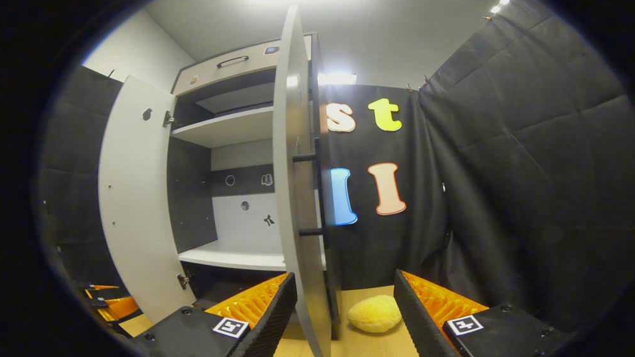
Q: How far back from the lens is the point at (271, 166)?
A: approximately 78.0 cm
Q: Which is nearest the camera out of the point at (387, 181) and the point at (173, 212)?
A: the point at (173, 212)
Q: Need depth of the point at (350, 217) from the camera.
A: approximately 95.7 cm
Q: Report the depth value at the point at (222, 272).
A: approximately 69.8 cm
Q: Quick one: depth of the point at (471, 128)?
A: approximately 71.7 cm
Q: Say the depth of the point at (368, 94).
A: approximately 121.0 cm
